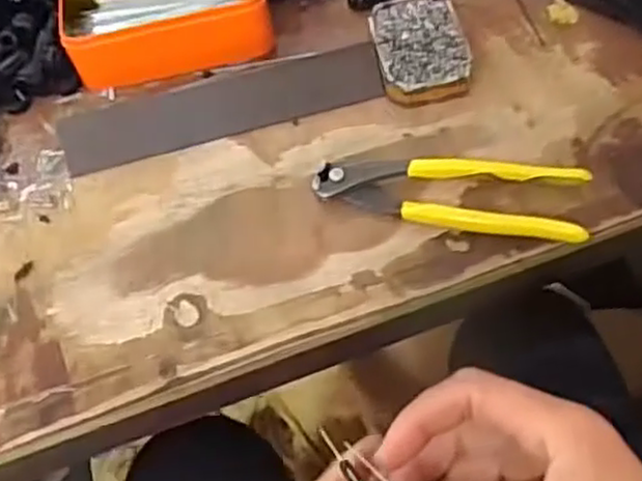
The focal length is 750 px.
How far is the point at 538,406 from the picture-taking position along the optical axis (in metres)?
0.274

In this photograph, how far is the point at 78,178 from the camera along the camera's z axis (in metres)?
0.510

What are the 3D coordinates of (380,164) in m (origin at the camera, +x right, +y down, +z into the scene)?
(0.038, -0.049, 0.483)

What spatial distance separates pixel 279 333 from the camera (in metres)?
0.432

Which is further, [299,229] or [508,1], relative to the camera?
[508,1]

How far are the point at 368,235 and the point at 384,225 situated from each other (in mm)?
12

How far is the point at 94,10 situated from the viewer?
1.858 feet

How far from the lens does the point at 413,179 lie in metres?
0.473

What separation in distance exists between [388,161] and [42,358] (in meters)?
0.239

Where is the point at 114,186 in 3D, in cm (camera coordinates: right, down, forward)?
(-13.6, -3.6, 50.4)

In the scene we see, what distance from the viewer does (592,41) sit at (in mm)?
515

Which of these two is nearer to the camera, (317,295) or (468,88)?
(317,295)

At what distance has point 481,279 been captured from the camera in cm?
44.0

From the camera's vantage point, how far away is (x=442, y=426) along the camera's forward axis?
287mm

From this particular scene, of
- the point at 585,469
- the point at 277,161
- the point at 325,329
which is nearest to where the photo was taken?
the point at 585,469

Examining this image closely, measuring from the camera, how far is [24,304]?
1.518 ft

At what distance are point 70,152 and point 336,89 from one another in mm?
183

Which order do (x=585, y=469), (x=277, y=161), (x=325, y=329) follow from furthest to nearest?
(x=277, y=161) > (x=325, y=329) > (x=585, y=469)

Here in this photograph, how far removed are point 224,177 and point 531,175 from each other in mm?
196

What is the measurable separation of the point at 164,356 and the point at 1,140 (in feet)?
0.707

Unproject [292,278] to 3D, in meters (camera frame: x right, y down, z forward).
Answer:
(-0.017, 0.023, 0.452)

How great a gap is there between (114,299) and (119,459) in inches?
28.97

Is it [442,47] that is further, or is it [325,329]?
[442,47]
